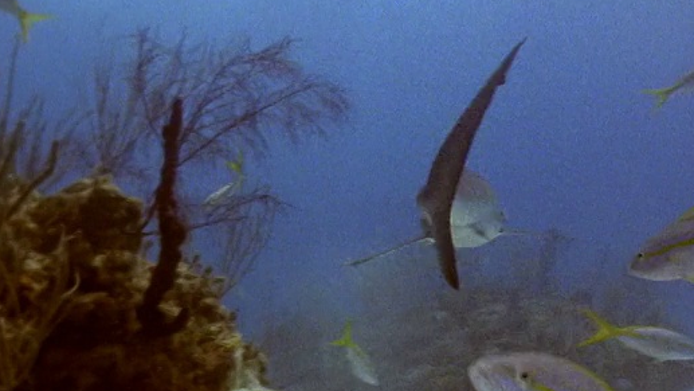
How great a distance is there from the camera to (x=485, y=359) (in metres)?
1.76

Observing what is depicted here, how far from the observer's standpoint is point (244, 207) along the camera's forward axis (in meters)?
4.92

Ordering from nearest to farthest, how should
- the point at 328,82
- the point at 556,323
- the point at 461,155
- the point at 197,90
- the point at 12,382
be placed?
1. the point at 461,155
2. the point at 12,382
3. the point at 197,90
4. the point at 328,82
5. the point at 556,323

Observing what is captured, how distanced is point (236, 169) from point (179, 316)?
2.44 meters

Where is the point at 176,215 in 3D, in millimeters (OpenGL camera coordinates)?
(-713, -84, -2692)

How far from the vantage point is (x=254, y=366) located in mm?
3889

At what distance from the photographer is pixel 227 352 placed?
315 centimetres

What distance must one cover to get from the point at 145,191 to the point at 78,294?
1.69 meters

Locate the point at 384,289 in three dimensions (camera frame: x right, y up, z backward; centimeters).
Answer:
(83, -207, -1404)

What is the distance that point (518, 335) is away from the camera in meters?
9.79

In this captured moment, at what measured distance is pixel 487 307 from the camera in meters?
11.0

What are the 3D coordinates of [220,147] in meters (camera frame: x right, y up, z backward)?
(-0.91, 0.35, -4.62)

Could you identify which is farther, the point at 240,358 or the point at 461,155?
the point at 240,358

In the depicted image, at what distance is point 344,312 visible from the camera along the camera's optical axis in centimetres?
1576

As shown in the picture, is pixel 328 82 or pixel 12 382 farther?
pixel 328 82

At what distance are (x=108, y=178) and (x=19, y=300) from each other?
0.73m

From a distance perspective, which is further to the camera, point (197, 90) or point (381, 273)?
point (381, 273)

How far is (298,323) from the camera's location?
14.7 meters

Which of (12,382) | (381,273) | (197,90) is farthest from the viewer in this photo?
(381,273)

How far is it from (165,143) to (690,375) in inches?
476

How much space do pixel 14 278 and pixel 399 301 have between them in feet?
37.1

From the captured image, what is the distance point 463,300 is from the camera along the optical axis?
38.0 feet

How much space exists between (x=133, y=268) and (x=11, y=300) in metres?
0.51
